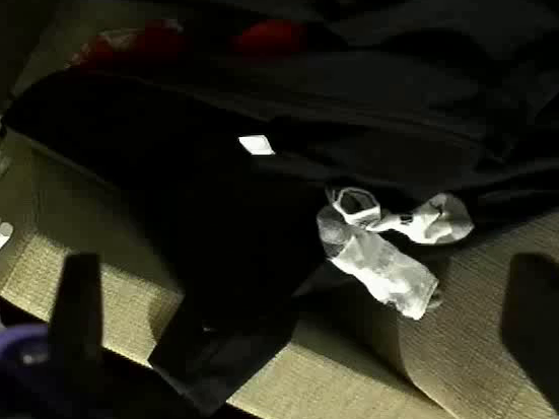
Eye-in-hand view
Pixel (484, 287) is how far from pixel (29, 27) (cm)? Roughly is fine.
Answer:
The distance is about 94 centimeters.
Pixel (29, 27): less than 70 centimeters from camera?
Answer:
no
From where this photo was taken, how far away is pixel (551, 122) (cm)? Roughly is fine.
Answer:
Maybe 94 centimeters.
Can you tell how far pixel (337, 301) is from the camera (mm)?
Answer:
Maybe 1108 millimeters.
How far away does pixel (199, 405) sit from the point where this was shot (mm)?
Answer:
907 millimeters or so.
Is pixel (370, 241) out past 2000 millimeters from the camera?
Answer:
no
